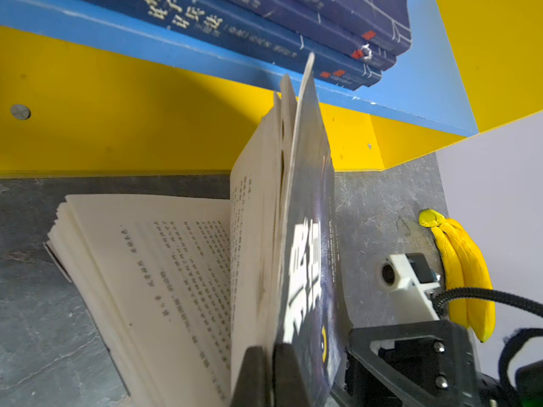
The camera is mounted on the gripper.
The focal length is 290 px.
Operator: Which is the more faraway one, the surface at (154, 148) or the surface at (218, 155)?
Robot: The surface at (218, 155)
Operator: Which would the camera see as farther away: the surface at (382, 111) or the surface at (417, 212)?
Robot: The surface at (417, 212)
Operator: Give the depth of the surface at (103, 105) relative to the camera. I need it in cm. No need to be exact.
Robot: Roughly 21 centimeters
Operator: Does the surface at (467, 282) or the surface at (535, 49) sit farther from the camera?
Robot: The surface at (467, 282)
